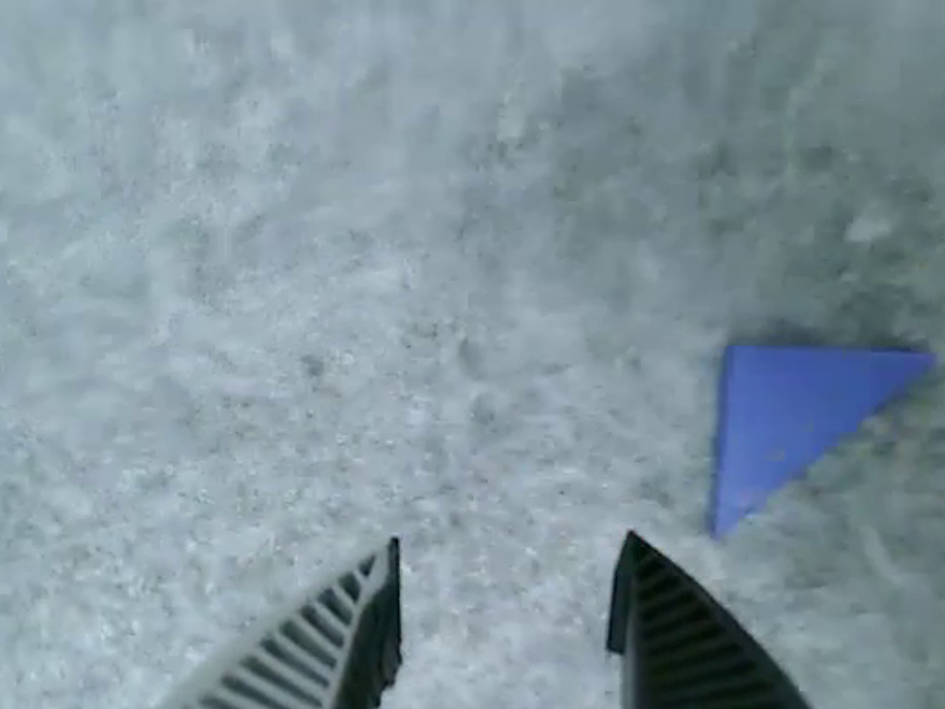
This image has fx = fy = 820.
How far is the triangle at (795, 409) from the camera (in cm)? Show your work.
Real span ~ 3.3 cm
Endpoints: (745, 346), (826, 449)
Apparent span = sqrt((826 - 745)**2 + (449 - 346)**2) = 131 px
Distance = focal length * real span / apparent span = 820 * 3.3 / 131 = 20.7 cm
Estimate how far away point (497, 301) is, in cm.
20.1
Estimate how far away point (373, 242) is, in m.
0.201
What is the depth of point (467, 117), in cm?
19.5
